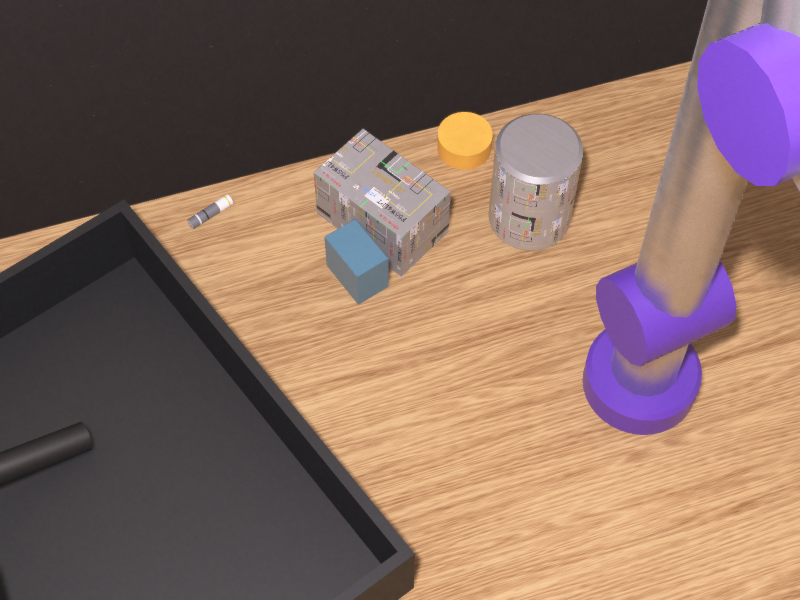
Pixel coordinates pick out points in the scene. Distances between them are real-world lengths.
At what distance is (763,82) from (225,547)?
2.127 ft

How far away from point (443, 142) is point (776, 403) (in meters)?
0.377

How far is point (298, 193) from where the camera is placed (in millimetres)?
1308

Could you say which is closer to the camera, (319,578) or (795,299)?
(319,578)

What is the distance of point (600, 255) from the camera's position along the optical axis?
1275 millimetres

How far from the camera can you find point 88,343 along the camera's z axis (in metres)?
1.224

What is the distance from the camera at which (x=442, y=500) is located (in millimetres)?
1155

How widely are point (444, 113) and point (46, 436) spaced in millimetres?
867

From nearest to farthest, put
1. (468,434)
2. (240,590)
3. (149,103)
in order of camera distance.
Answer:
(240,590) < (468,434) < (149,103)

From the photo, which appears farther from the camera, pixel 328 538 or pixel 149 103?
pixel 149 103

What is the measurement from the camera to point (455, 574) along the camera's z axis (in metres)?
1.123

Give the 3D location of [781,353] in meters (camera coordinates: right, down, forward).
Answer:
(0.327, 0.046, 1.224)

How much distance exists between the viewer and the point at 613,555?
113.1 cm

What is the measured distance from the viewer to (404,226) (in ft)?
3.978

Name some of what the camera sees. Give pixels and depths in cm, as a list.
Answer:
- cylinder [464, 140]: 131.3 cm
- can [534, 181]: 118.4 cm

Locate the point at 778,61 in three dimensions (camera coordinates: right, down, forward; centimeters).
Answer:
(16.8, -10.6, 63.5)

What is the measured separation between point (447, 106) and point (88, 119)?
1.535 feet

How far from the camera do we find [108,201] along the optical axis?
1.795m
